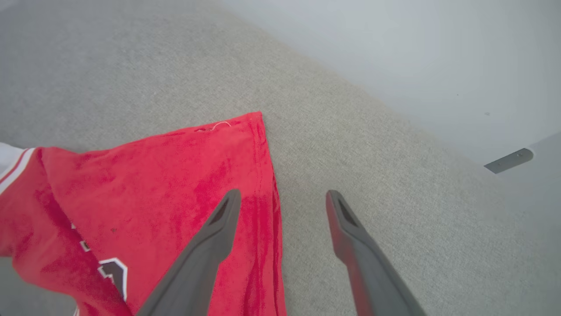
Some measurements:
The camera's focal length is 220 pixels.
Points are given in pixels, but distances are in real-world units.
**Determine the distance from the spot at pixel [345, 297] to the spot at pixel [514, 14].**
Measured in 3D, the distance from the spot at pixel [345, 297] to the spot at pixel [514, 14] is 17.0 inches.

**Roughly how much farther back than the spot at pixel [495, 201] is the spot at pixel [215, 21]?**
The camera's distance to the spot at pixel [215, 21] is greater than its distance to the spot at pixel [495, 201] by 3.2 inches.

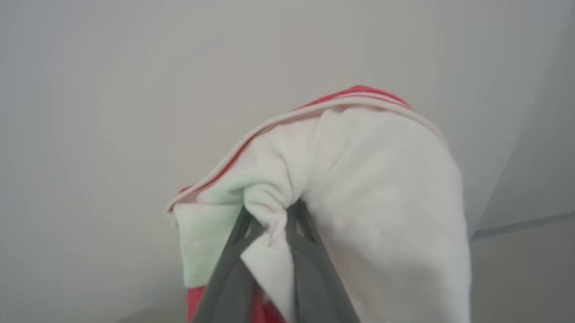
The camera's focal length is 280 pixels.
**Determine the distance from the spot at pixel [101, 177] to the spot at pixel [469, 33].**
Measured in 3D, the distance from the spot at pixel [101, 177] to the spot at pixel [469, 33] is 28.9 inches.

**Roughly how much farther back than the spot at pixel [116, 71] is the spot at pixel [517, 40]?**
The camera's distance to the spot at pixel [517, 40] is greater than its distance to the spot at pixel [116, 71] by 5.1 inches.

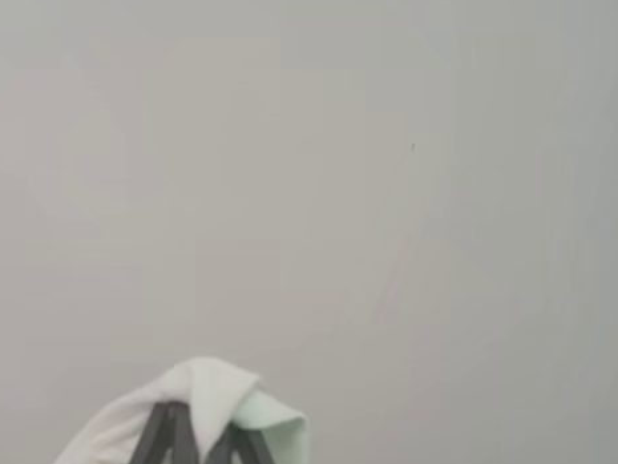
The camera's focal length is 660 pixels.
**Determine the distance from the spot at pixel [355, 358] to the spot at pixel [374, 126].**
Measured in 3D, the distance from the spot at pixel [355, 358] to the spot at pixel [374, 126] is 7.3 inches.

